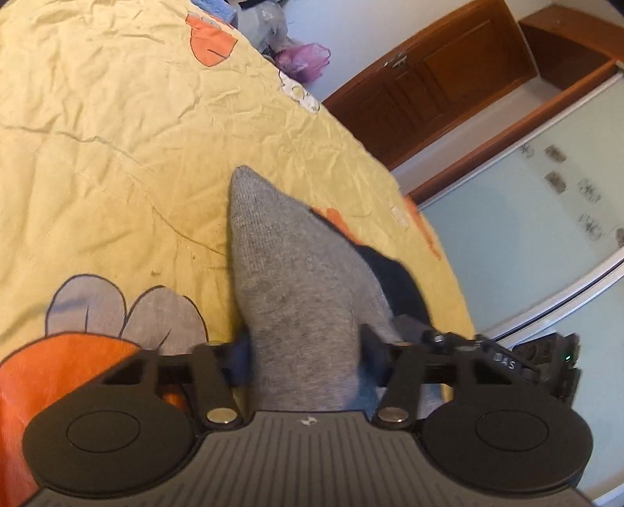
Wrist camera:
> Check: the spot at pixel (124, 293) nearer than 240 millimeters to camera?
Yep
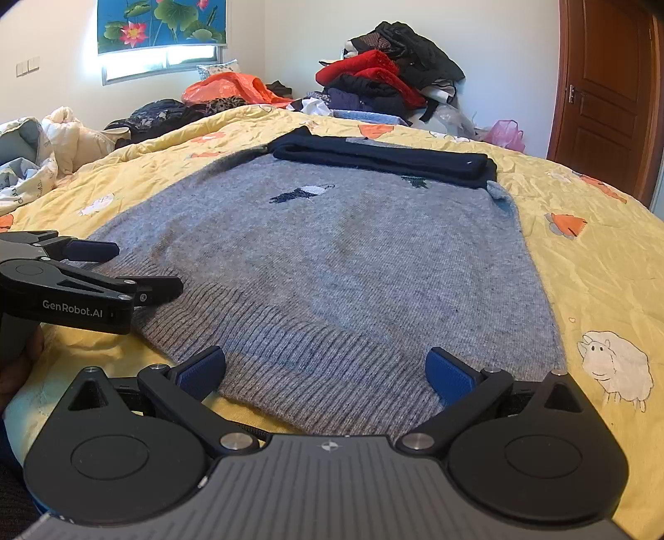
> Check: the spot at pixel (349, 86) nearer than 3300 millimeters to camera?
Yep
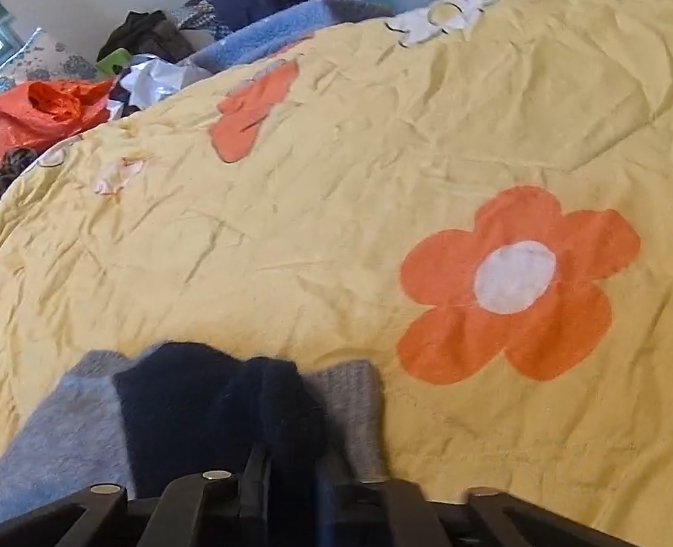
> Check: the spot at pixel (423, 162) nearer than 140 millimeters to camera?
Nope
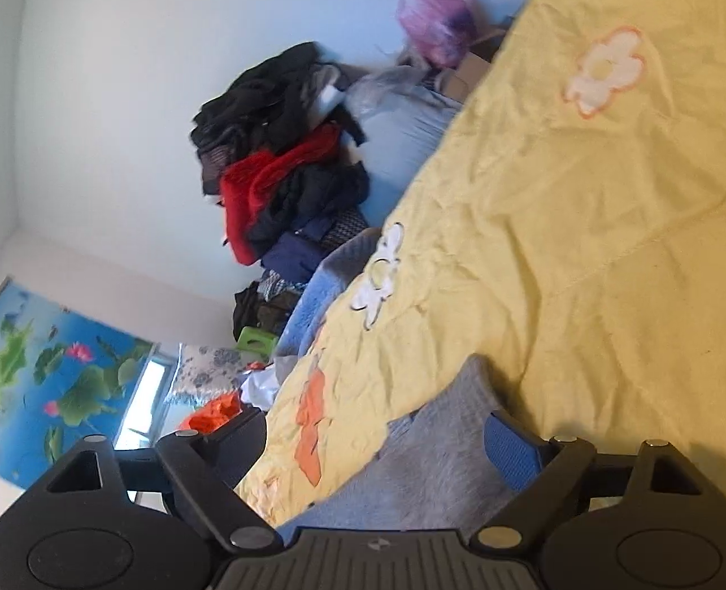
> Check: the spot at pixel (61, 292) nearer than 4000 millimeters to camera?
Yep
